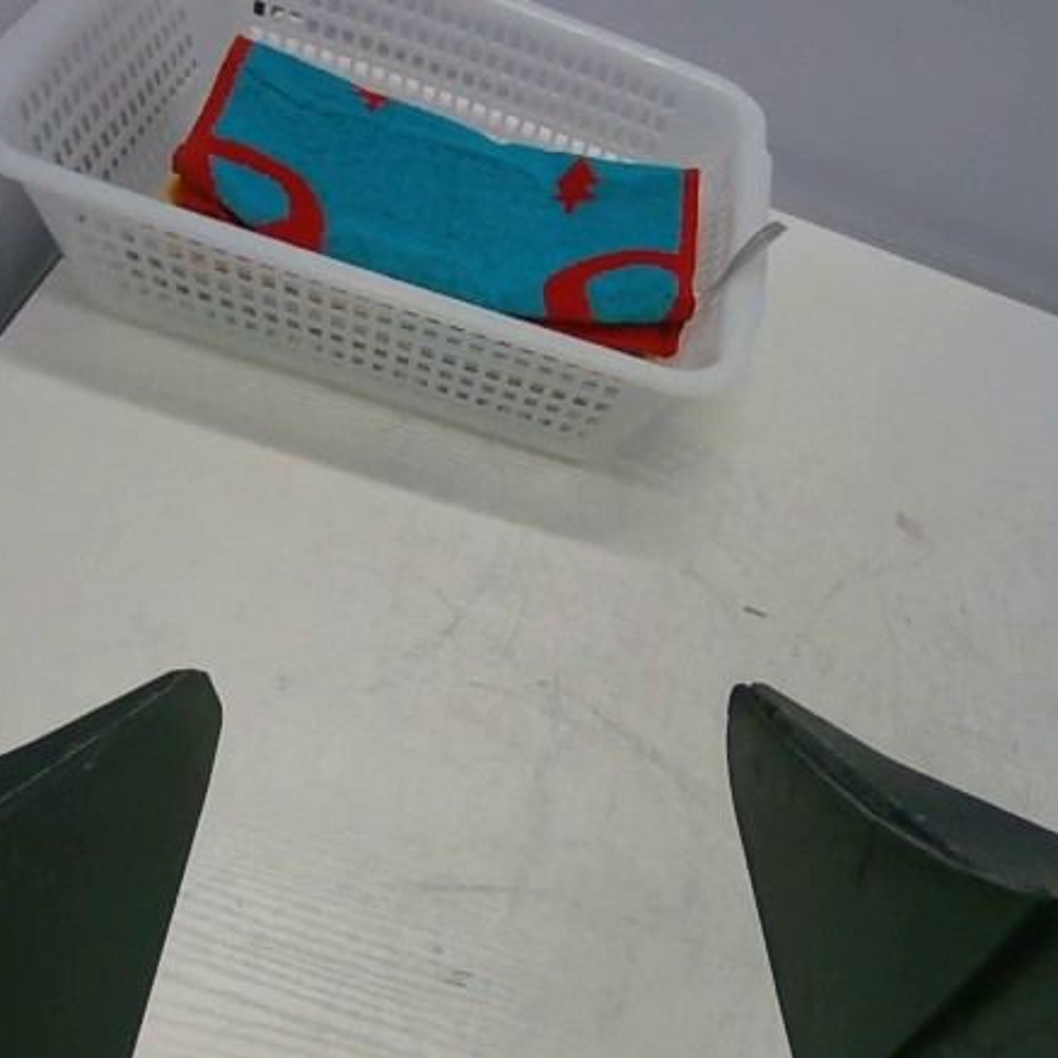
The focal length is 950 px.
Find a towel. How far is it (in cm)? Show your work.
Pixel: (571, 242)
Endpoints: (196, 124), (692, 269)
Apparent span = sqrt((692 - 196)^2 + (269 - 124)^2) = 517 px
True span ≈ 24.8 cm
Distance from the camera = focal length * true span / apparent span = 950 * 24.8 / 517 = 45.6 cm
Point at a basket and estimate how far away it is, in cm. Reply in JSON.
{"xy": [83, 97], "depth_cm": 45.1}
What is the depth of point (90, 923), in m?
0.107
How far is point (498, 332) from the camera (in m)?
0.382
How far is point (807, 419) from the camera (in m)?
0.557
